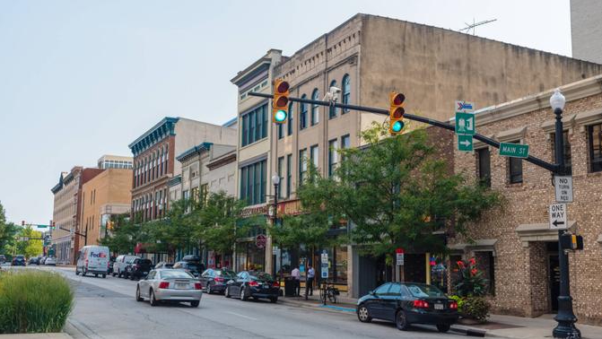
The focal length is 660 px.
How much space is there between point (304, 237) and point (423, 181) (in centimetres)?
734

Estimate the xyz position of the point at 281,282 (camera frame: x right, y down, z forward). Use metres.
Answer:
(-1.16, 6.63, 38.88)

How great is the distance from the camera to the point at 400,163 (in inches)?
957

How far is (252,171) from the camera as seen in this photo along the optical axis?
46.6 meters

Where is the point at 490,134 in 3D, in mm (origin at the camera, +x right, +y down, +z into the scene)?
(7075, -1325, 24688)

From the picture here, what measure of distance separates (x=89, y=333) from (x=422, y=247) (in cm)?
1303

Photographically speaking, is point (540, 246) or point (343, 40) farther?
point (343, 40)

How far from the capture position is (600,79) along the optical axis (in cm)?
2017

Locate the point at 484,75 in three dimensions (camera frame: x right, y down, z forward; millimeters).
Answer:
(10380, -5292, 37281)

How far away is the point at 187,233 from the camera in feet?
158

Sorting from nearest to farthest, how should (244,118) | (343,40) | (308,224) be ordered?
(308,224)
(343,40)
(244,118)

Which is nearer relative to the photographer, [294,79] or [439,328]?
[439,328]

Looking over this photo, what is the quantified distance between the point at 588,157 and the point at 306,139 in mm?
20139

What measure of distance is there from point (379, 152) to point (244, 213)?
2318cm

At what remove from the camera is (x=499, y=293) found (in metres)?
23.7

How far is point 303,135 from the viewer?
129ft

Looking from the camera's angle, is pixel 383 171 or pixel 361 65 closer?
pixel 383 171

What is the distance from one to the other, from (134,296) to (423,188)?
535 inches

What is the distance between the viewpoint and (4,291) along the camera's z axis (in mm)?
14227

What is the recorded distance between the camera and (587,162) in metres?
20.9

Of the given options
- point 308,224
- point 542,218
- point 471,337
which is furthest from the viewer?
point 308,224

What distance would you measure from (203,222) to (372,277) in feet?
48.9

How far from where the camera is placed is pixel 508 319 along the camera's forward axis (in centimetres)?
2173
